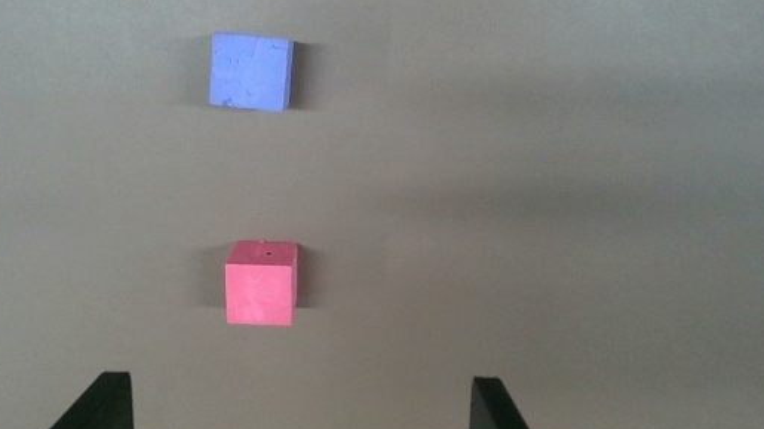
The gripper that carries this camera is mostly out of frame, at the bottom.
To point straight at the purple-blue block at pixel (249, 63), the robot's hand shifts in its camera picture up.
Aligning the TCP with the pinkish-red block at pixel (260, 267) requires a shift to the left.
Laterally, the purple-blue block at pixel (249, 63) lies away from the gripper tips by 6.2 centimeters left.
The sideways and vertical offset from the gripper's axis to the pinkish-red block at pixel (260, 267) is 6.0 centimeters left and 3.6 centimeters down.
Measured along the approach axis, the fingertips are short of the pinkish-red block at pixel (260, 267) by 34.6 centimeters.
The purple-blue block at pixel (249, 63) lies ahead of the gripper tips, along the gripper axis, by 31.6 centimeters.
